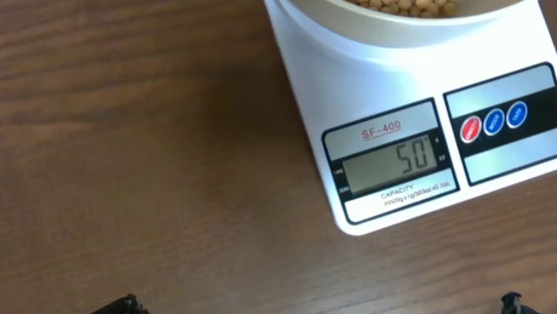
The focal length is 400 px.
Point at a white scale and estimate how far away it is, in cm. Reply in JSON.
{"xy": [440, 124], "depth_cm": 22.2}
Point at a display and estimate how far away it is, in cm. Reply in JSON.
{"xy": [402, 160], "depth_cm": 22.2}
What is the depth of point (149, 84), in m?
0.24
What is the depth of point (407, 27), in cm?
14.4
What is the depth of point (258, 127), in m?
0.24
